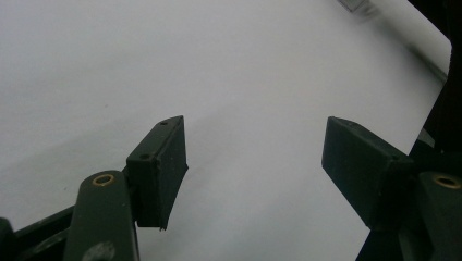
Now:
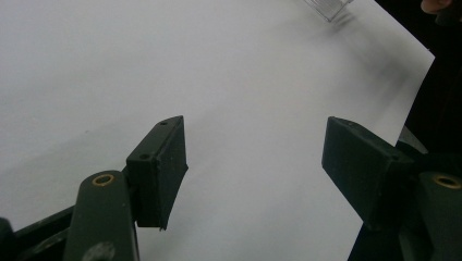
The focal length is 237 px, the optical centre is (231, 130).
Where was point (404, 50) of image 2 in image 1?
[430, 45]
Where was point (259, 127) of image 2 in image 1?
[275, 118]
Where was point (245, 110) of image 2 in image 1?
[261, 100]
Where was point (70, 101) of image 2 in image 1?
[88, 82]
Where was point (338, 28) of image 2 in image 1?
[360, 20]
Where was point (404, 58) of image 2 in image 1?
[429, 54]
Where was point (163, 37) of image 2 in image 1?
[182, 22]
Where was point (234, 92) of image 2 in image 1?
[251, 82]
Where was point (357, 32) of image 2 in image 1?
[381, 24]
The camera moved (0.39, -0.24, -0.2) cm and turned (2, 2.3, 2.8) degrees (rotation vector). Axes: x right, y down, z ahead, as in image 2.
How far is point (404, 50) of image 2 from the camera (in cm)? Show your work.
Same point in image 1: (430, 45)
Lens distortion: small
Corrected for the turn = (430, 45) rotated by (-2, -2.3, -2.8) degrees = (408, 48)
Parallax in x = 408 - 404 = 4 px, too small to triangulate
Estimated depth ≈ 41.9 cm
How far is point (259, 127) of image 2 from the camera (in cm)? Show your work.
Same point in image 1: (275, 118)
Lens distortion: small
Corrected for the turn = (275, 118) rotated by (-2, -2.3, -2.8) degrees = (265, 124)
Parallax in x = 265 - 259 = 6 px, too small to triangulate
Estimated depth ≈ 20.3 cm
